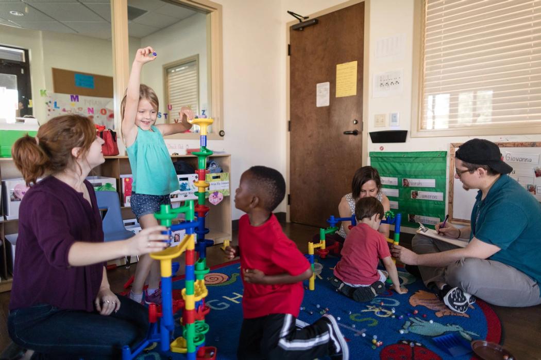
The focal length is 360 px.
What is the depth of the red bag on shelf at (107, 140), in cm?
286.7
